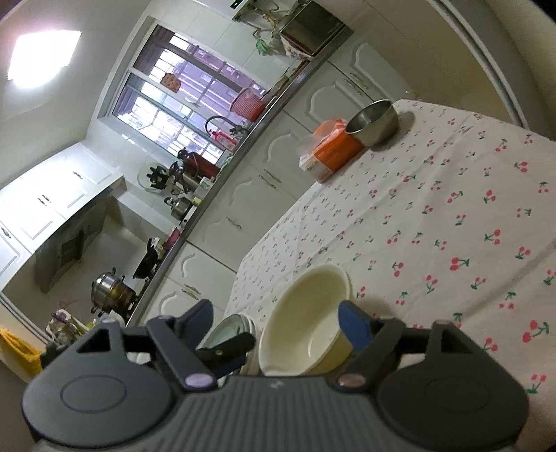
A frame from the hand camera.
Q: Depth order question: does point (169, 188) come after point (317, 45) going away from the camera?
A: yes
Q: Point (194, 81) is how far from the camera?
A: 5.4ft
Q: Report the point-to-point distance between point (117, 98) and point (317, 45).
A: 5.6ft
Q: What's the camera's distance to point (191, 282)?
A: 4.9ft
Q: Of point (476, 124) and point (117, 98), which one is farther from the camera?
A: point (117, 98)
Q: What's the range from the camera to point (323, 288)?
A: 0.7ft
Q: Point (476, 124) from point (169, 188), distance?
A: 6.8ft
